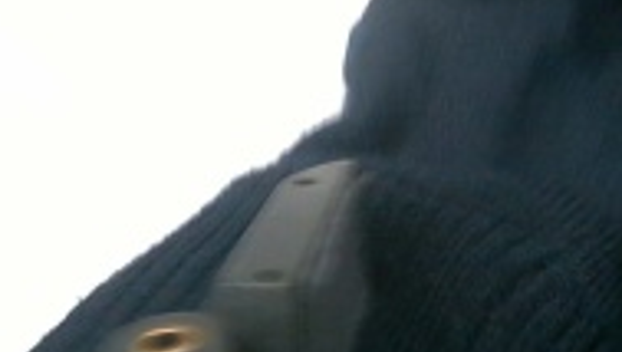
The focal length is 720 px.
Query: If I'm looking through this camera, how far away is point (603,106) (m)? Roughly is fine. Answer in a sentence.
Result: The range from the camera to point (603,106) is 0.15 m.
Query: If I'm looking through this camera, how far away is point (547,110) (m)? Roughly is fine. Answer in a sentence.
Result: The range from the camera to point (547,110) is 0.15 m.
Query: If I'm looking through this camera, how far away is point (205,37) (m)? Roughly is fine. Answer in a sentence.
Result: The range from the camera to point (205,37) is 0.22 m.
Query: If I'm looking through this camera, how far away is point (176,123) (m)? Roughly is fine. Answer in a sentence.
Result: The range from the camera to point (176,123) is 0.20 m.
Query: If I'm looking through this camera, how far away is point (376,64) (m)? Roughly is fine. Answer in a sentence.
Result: The range from the camera to point (376,64) is 0.17 m.
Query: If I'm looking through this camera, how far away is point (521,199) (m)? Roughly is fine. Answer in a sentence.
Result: The range from the camera to point (521,199) is 0.12 m.
